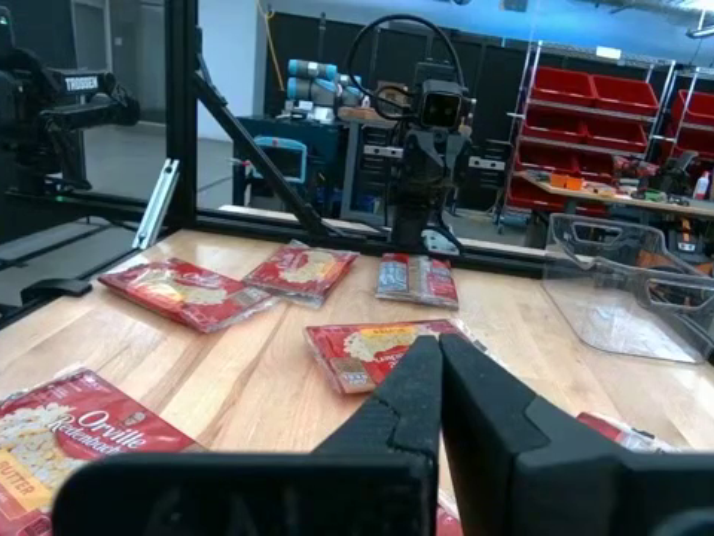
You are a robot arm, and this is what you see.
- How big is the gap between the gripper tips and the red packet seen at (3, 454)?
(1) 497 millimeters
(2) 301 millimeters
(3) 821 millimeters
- (2) 301 millimeters
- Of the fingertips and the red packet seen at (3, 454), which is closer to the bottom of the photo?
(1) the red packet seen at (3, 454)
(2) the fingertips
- (1) the red packet seen at (3, 454)
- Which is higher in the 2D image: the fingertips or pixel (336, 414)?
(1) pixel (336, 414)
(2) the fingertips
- (2) the fingertips
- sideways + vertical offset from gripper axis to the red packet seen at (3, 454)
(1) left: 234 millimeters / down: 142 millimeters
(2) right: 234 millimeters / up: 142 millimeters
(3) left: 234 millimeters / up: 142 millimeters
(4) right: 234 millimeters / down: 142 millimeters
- (1) left: 234 millimeters / down: 142 millimeters
